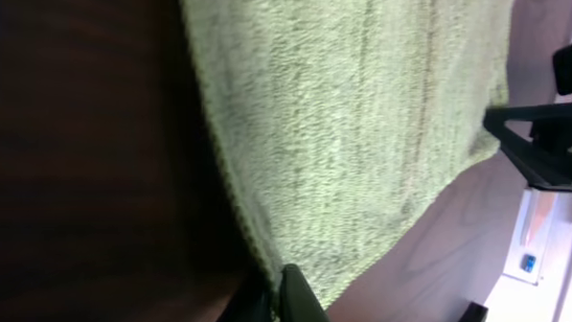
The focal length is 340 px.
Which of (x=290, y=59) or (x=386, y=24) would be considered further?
(x=386, y=24)

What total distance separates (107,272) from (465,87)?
22.7cm

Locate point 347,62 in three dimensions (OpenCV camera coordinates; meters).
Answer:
(0.021, -0.034, 0.116)

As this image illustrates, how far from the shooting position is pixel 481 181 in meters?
0.368

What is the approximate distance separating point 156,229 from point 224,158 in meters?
0.023

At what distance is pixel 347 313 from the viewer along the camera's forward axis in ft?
0.565

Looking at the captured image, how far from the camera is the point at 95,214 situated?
0.065 metres

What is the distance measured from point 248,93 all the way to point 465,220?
1.078ft

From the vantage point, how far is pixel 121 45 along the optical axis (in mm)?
62

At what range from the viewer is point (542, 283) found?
2525 millimetres

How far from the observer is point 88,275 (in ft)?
0.217

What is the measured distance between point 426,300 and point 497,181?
0.231 metres

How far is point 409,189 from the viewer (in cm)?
18.2

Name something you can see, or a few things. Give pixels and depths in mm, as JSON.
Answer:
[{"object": "cloth", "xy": [353, 108], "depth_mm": 125}]

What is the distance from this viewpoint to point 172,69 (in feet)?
0.232

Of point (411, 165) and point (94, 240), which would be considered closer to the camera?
point (94, 240)

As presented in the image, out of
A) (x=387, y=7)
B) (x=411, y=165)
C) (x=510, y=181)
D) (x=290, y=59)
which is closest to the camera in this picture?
(x=290, y=59)

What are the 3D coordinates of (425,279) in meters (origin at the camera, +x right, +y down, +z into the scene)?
(0.111, 0.095, 0.277)
